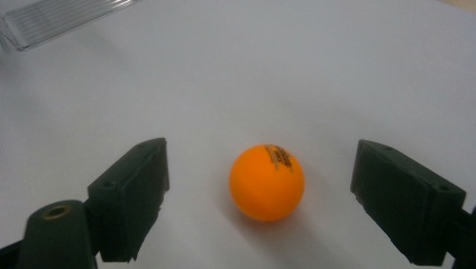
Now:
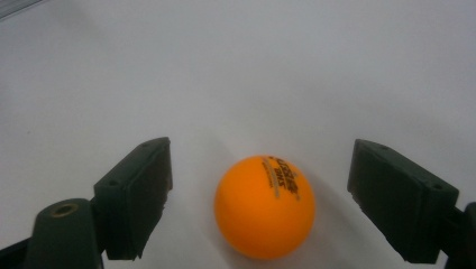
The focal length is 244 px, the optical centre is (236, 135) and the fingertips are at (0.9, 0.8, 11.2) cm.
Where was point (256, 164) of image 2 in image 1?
[261, 149]
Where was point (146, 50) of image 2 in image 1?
[162, 70]
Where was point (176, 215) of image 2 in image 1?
[189, 203]
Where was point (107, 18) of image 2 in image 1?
[127, 44]
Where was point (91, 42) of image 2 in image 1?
[114, 63]
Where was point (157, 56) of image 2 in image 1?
[171, 74]
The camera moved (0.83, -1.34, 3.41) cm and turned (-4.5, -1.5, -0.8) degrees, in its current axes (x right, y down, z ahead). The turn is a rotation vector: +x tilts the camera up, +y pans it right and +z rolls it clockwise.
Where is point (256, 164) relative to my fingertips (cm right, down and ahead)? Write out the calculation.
Match in image 1: (261, 149)
Lens distortion: small
Without the rotation = (261, 149) rotated by (4.5, 1.5, 0.8) degrees = (267, 130)
Disparity in y = 130 - 164 = -34 px
Pixels from centre = 130 - 135 = -5 px
Depth = (focal length * move down - pixels from centre * move ahead) / disparity = (244 * (-1.34) - (-5) * 3.41) / (-34) = (-326.96 - (-17.05)) / (-34) = -309.91 / (-34) = 9.1 cm
Right of the camera = (x - centre x) * depth / focal length = (256 - 236) * 9.1 / 244 = 0.7 cm
Down from the camera = (y - centre y) * depth / focal length = (164 - 135) * 9.1 / 244 = 1.1 cm
From the fingertips = (right, down, depth) - fingertips = (0.7, 1.1, 9.1) - (0.9, 0.8, 11.2) = (-0.2, 0.3, -2.1) cm
Between the fingers? yes
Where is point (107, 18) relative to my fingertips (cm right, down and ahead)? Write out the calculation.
Match in image 1: (127, 44)
Lens distortion: small
Without the rotation = (127, 44) rotated by (4.5, 1.5, 0.8) degrees = (133, 21)
Disparity in x = 133 - 107 = 26 px
Pixels from centre = 133 - 236 = -103 px
Depth = (focal length * move right - pixels from centre * move ahead) / disparity = (244 * 0.83 - (-103) * 3.41) / 26 = (202.52 - (-351.23)) / 26 = 553.75 / 26 = 21.3 cm
Right of the camera ~ -11.4 cm
Down from the camera ~ -10.3 cm
From the fingertips = (right, down, depth) - fingertips = (-11.4, -10.3, 21.3) - (0.9, 0.8, 11.2) = (-12.3, -11.1, 10.1) cm
Between the fingers? no
